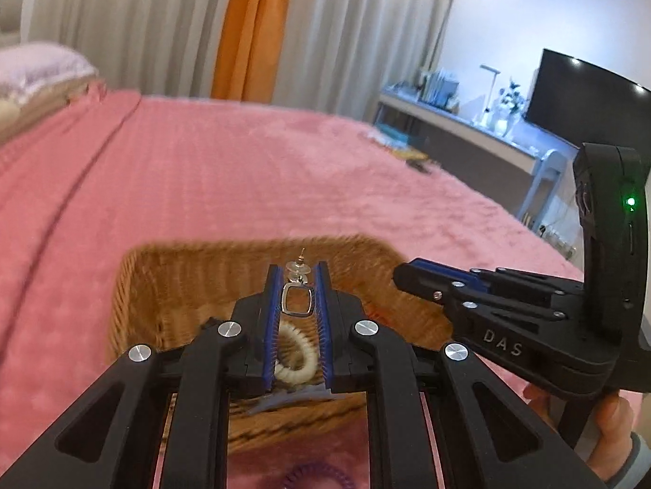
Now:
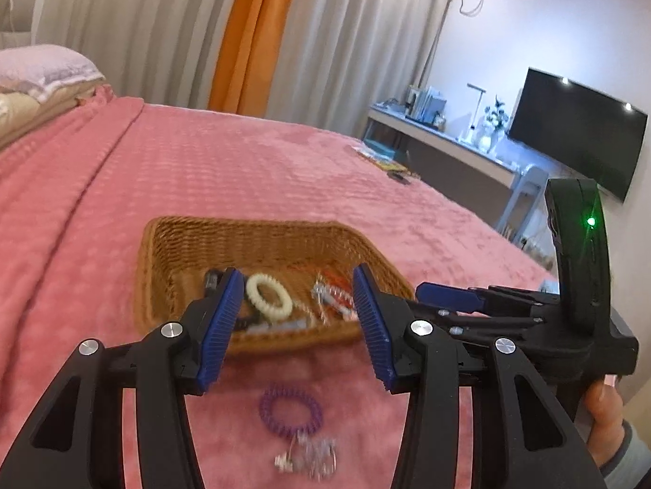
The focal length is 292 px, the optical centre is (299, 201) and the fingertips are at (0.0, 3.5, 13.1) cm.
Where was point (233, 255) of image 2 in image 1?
[238, 286]
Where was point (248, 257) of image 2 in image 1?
[257, 287]
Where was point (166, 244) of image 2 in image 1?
[151, 280]
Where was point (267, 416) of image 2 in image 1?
out of view
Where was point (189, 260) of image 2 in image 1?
[183, 297]
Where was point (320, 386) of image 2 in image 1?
[354, 456]
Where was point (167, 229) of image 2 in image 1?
[151, 262]
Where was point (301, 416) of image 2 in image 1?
out of view
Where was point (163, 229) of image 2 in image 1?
[146, 262]
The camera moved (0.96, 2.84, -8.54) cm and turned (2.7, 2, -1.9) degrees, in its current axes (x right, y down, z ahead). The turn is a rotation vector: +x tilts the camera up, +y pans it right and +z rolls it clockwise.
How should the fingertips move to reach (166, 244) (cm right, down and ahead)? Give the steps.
Match in image 1: (151, 280)
Lens distortion: too large to triangulate
Estimated depth ≈ 31.9 cm
Right of the camera ≈ -15.9 cm
Down from the camera ≈ 5.1 cm
Offset = (right, down, depth) - fingertips = (-15.9, 5.1, 31.9) - (0.0, 3.5, 13.1) = (-15.9, 1.6, 18.8) cm
Would the fingertips close on that exact spot? no
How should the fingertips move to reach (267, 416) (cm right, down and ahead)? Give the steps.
Match in image 1: out of view, so can't triangulate
Estimated depth ≈ 19.1 cm
Right of the camera ≈ -2.7 cm
Down from the camera ≈ 17.7 cm
Offset = (right, down, depth) - fingertips = (-2.7, 17.7, 19.1) - (0.0, 3.5, 13.1) = (-2.7, 14.2, 6.0) cm
Would the fingertips close on that exact spot? no
